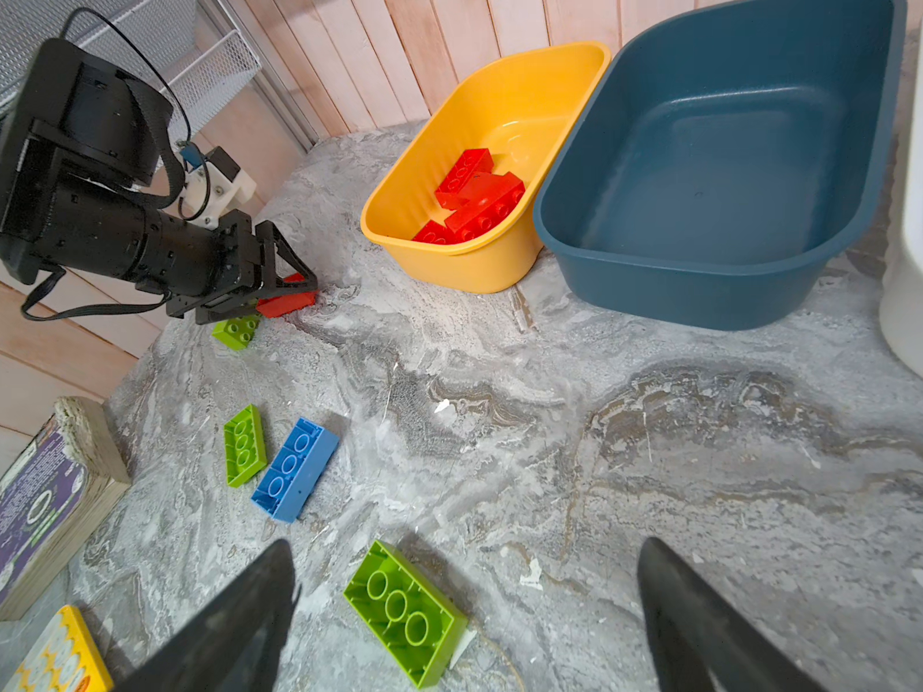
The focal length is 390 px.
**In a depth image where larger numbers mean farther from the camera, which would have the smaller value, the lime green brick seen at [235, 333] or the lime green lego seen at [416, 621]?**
The lime green lego.

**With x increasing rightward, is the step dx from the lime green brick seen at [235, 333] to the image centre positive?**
Yes.

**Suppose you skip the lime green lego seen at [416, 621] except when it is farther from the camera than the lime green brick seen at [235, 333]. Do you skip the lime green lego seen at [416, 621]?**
Yes.

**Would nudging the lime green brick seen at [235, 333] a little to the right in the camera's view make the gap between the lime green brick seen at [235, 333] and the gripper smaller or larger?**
Smaller.

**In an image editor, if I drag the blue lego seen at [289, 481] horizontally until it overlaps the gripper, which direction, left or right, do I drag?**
Right.

